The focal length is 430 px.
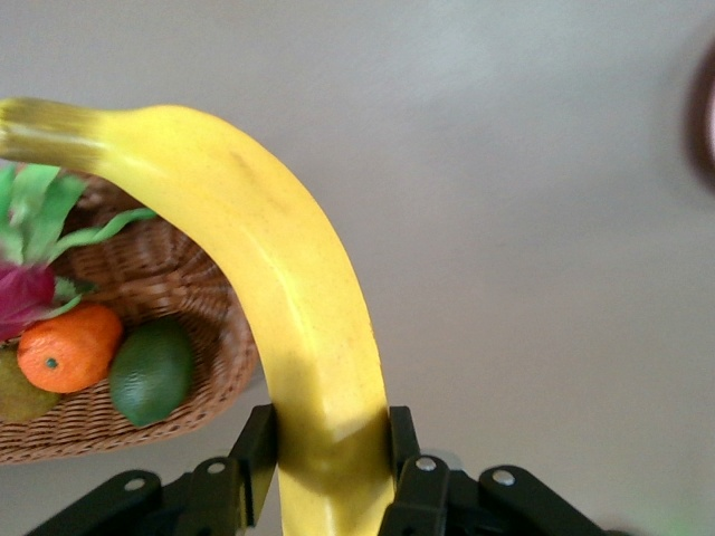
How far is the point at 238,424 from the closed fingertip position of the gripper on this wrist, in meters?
0.330

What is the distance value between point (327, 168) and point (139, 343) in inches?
8.46

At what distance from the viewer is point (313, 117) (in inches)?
14.28

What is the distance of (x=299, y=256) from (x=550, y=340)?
40.0cm

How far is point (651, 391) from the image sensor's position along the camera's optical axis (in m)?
0.492

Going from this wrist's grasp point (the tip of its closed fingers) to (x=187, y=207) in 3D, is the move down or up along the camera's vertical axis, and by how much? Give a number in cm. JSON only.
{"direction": "up", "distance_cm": 7.8}

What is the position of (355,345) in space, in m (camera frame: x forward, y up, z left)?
(0.139, -0.024, 0.001)

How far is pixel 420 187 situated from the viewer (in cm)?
39.1

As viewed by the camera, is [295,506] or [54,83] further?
[54,83]

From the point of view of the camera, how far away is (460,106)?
37.1 centimetres

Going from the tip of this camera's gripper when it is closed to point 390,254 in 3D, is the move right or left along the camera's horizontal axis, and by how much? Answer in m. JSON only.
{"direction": "right", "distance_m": 0.039}

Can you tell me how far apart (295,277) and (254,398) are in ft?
1.149

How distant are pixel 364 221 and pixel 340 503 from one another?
0.286 meters

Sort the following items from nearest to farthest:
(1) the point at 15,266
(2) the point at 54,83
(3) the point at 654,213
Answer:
1. (1) the point at 15,266
2. (2) the point at 54,83
3. (3) the point at 654,213

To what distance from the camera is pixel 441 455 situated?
49.5 centimetres

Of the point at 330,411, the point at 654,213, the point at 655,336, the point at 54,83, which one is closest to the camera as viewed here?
the point at 330,411

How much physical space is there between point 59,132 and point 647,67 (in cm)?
44.3

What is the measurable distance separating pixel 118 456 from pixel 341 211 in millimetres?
351

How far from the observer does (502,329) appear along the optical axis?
447 mm

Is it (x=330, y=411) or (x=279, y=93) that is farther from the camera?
(x=279, y=93)

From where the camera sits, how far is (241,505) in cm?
11.5

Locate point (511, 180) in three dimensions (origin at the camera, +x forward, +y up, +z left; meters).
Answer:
(0.396, 0.082, -0.139)

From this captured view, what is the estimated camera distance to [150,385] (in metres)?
0.343

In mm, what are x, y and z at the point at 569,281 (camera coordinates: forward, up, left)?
(436, -12, -212)

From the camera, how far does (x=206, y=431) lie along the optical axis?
1.487 feet

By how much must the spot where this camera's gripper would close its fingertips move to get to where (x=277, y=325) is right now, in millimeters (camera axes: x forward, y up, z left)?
(-29, 42, 15)
